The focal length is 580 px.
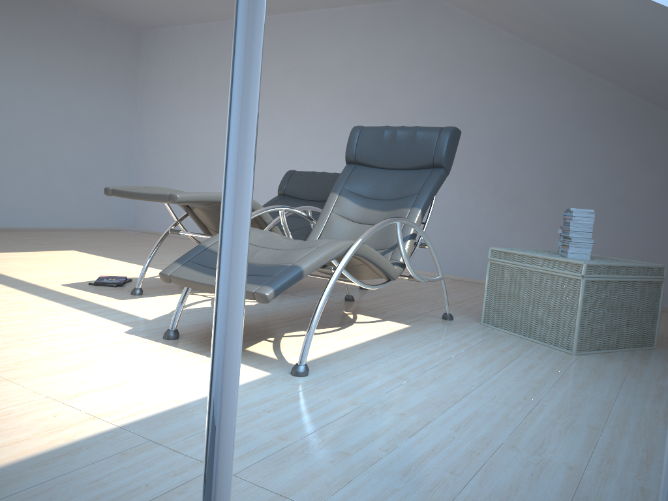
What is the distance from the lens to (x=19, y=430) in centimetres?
166

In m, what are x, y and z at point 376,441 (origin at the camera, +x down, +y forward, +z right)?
(0.59, 1.79, 0.13)

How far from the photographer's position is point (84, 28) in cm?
767

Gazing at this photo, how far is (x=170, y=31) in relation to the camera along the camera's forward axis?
814cm

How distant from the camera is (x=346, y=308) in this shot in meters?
3.95

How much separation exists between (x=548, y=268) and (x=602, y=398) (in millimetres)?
1040

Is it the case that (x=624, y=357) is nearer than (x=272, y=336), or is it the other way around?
(x=272, y=336)

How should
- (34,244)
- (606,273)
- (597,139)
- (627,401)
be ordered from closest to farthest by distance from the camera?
(627,401) → (606,273) → (597,139) → (34,244)

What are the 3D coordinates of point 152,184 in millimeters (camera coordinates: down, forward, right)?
(-955, 8426, -2646)

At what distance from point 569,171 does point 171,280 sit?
421cm

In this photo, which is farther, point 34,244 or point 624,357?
point 34,244

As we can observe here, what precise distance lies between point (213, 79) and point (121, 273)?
3997mm

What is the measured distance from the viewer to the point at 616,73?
4619 mm

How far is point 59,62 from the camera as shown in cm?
744

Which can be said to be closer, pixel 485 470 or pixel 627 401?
pixel 485 470

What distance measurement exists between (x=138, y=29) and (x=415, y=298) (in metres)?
6.26

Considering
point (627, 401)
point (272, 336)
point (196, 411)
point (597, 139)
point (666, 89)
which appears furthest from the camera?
point (597, 139)

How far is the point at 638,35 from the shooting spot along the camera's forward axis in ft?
10.5

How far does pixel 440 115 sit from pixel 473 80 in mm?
469

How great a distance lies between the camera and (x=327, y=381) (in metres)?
2.34

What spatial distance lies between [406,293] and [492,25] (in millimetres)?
2932

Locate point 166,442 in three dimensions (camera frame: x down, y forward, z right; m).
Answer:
(0.55, 1.66, -0.48)

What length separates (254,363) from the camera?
2.51m
